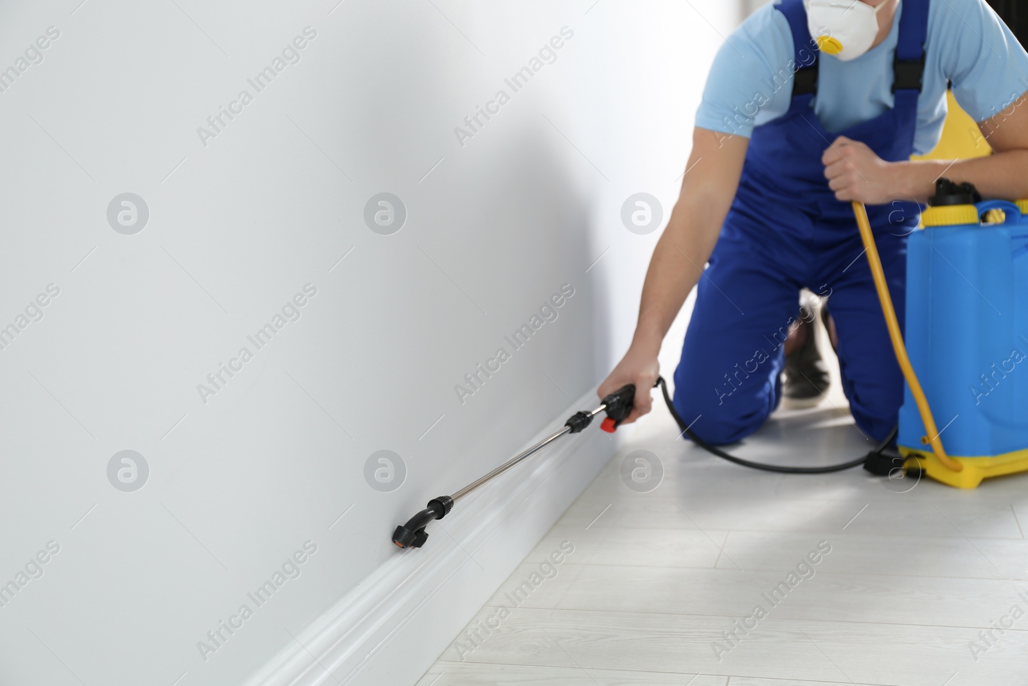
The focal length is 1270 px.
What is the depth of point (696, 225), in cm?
191.0
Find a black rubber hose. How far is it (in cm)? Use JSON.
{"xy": [762, 465], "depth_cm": 200.3}
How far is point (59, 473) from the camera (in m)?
1.152
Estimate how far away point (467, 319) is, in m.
1.656
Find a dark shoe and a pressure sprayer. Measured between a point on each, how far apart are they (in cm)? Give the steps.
Dark shoe: pixel (806, 365), depth ≈ 243.4 cm
Pressure sprayer: pixel (570, 427), depth ≈ 166.9 cm
Difference across the image ≈ 49.0 cm
Depth difference = 243.4 − 166.9 = 76.5 cm
Straight-line distance = √(difference across the image² + depth difference²) = √(49.0² + 76.5²) = 90.8 cm
